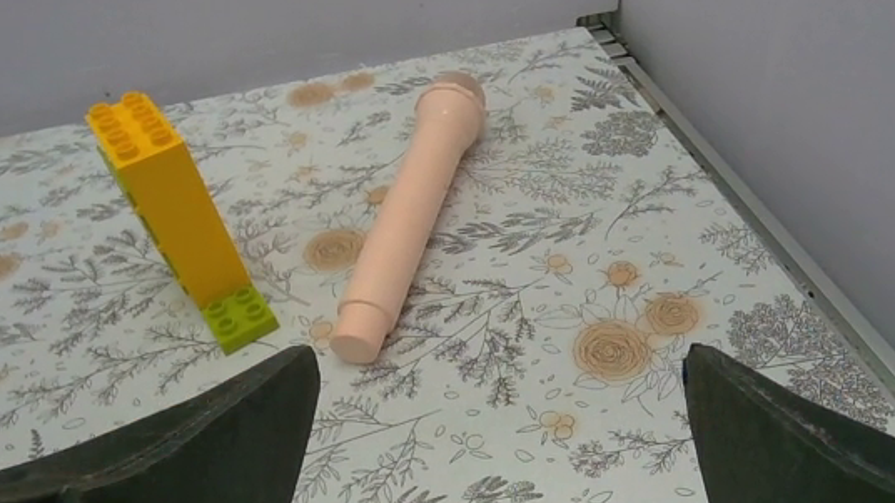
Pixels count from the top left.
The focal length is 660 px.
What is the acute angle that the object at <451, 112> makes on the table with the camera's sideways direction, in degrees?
Roughly 72 deg
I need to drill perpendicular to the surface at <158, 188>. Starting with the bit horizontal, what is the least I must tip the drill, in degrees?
Roughly 0 deg
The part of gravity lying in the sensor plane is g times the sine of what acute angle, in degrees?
Roughly 48 deg
